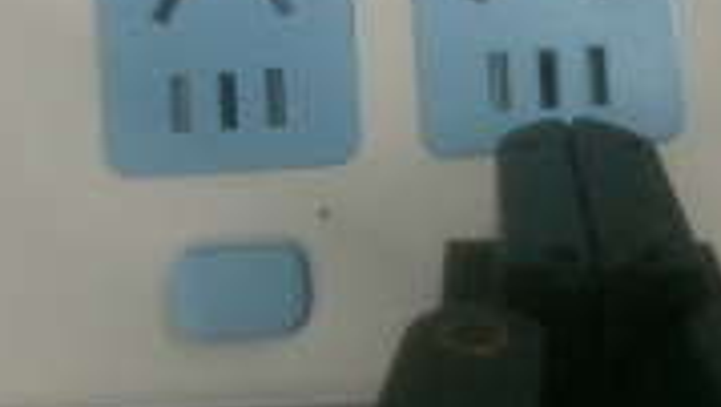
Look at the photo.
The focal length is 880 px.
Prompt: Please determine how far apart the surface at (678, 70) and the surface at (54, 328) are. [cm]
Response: 8.8

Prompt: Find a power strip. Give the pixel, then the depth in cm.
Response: (485, 122), 11.2 centimetres

